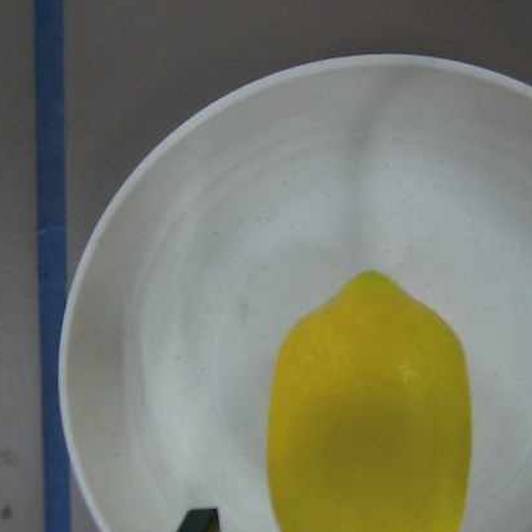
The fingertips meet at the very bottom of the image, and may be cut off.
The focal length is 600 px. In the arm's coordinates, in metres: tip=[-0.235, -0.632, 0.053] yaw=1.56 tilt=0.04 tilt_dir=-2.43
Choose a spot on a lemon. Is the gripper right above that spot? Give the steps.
Lemon: at (372, 431)
Where the gripper would land: (397, 518)
Gap right in the picture ~ -0.006 m
Gap up in the picture ~ 0.027 m
Picture right, in the arm's axes = (cos(yaw), sin(yaw)) = (cos(1.56), sin(1.56)) = (0.011, 1.000)
Picture up, in the arm's axes = (-sin(yaw), cos(yaw)) = (-1.000, 0.011)
Move = gap right * picture right + gap up * picture up = -0.006 * (0.011, 1.000) + 0.027 * (-1.000, 0.011) = (-0.027, -0.006) m
Goal = tip + move = (-0.235, -0.632) + (-0.027, -0.006) = (-0.262, -0.638) m
Length of the move = sqrt((-0.027)**2 + (-0.006)**2) = 0.028 m
Lined up (within 0.02 m)? 0.028 >= 0.02, so no
